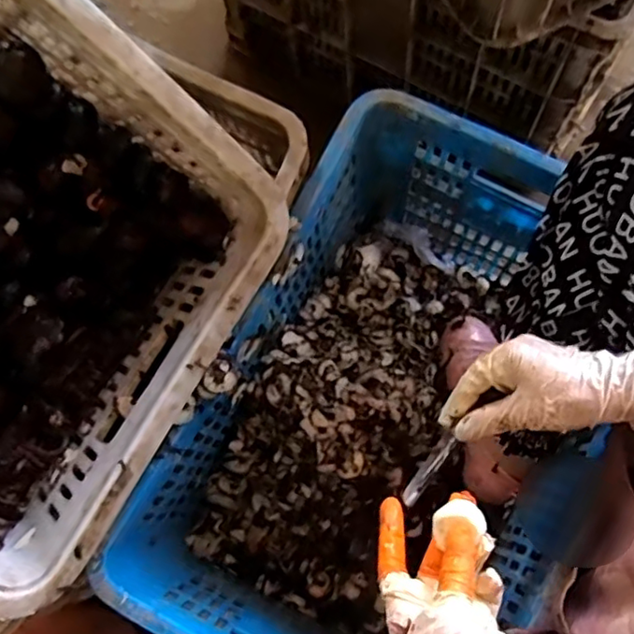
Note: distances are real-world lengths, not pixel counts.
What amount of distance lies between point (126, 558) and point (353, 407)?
24.8 cm

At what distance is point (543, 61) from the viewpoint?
640 mm

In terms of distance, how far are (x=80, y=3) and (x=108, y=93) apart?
0.071 m

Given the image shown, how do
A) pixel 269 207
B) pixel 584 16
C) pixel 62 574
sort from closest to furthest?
pixel 62 574 → pixel 269 207 → pixel 584 16

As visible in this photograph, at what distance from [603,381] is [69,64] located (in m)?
0.426

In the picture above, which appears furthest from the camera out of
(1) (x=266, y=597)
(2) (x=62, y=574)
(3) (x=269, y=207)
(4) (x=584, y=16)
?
(1) (x=266, y=597)

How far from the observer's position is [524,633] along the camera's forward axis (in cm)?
40.9

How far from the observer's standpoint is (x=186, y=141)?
45.7 centimetres

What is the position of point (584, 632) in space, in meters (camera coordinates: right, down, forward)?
(0.173, 0.205, 0.361)

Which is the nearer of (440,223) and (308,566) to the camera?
(308,566)

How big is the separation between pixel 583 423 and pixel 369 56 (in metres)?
0.570

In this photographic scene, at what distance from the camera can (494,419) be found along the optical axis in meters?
0.422

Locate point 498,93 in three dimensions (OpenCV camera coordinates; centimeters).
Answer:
(21.3, -26.0, 70.6)

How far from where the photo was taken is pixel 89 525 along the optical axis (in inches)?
16.64

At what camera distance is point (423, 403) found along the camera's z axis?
0.639m

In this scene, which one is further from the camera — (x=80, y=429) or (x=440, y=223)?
(x=440, y=223)

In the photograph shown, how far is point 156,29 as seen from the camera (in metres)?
0.959

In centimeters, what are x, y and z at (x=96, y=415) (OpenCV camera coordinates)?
(-17.9, 8.2, 50.0)

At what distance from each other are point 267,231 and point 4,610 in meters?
0.318

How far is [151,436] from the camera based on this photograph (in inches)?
17.42

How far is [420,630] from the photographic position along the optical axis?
336 millimetres

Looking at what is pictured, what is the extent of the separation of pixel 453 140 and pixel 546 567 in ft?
1.281

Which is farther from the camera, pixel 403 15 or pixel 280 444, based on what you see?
pixel 403 15
